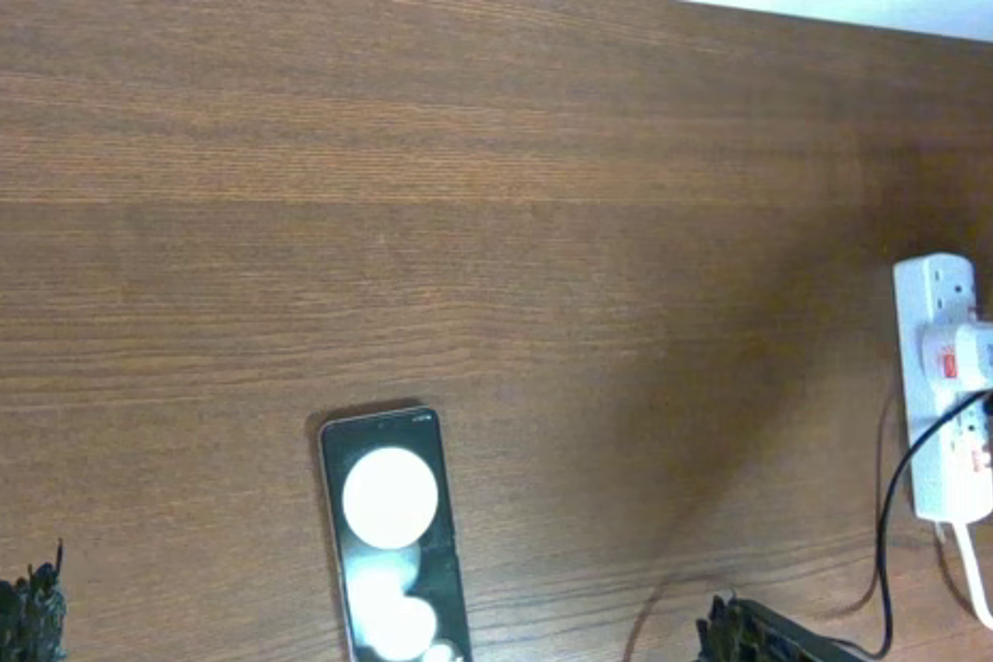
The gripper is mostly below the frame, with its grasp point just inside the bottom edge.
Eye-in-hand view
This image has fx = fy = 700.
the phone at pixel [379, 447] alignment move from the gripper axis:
left 10 mm; down 131 mm
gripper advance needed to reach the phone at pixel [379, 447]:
265 mm
